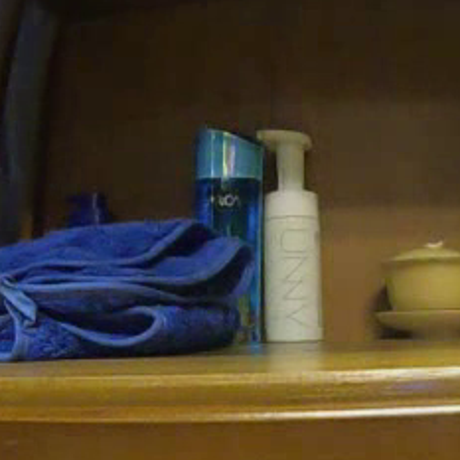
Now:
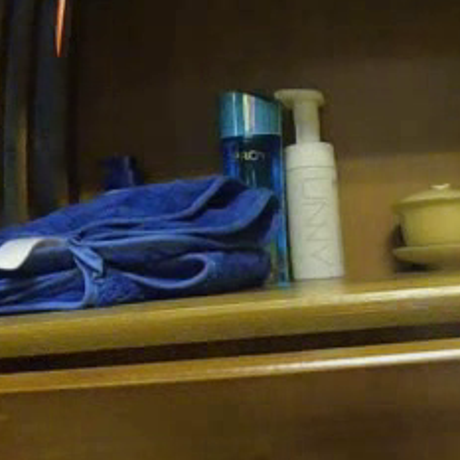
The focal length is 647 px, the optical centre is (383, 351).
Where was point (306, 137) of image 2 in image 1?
[289, 183]
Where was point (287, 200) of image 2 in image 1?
[262, 252]
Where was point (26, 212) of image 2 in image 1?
out of view
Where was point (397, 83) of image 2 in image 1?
[393, 126]
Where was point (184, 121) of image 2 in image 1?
[166, 157]
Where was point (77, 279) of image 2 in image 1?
[8, 326]
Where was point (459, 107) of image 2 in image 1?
[457, 155]
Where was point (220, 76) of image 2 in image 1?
[205, 109]
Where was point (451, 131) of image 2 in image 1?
[447, 181]
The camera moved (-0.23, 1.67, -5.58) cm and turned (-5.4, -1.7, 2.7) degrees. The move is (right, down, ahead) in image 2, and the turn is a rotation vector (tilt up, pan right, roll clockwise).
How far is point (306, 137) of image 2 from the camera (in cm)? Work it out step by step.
In image 1: (289, 183)
Lens distortion: too large to triangulate
Depth by eye: about 59.9 cm
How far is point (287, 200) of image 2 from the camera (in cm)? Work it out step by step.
In image 1: (262, 252)
Lens distortion: too large to triangulate
Depth by eye: about 61.0 cm
